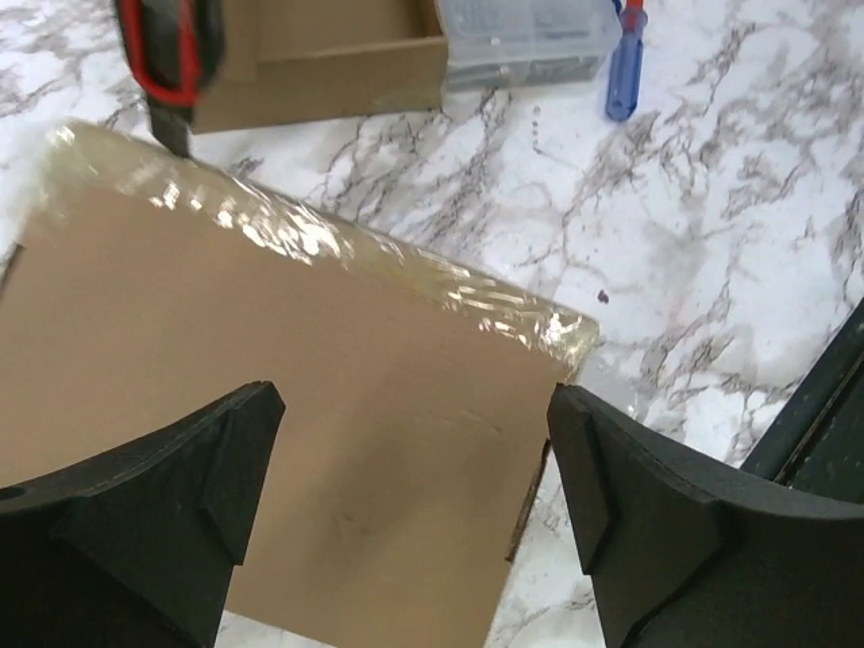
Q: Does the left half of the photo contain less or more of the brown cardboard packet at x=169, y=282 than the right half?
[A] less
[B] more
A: B
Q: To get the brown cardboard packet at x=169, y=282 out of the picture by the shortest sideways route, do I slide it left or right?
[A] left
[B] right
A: A
